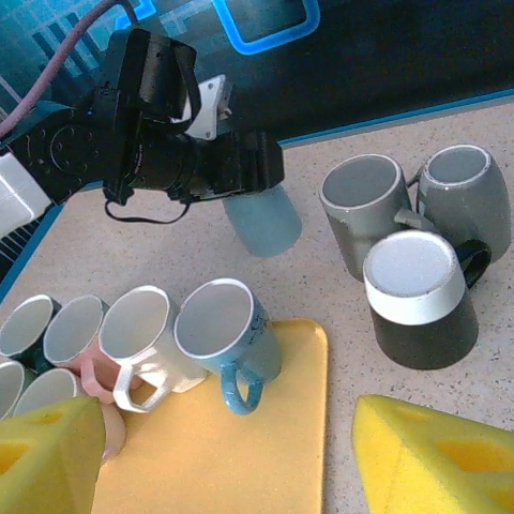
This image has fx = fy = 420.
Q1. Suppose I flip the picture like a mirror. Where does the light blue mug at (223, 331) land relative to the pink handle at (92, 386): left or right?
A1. left

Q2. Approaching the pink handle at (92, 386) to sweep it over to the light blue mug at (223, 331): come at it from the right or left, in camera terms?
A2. left

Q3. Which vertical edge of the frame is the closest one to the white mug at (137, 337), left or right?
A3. left

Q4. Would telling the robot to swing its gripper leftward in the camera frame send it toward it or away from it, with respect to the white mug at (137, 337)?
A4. toward it

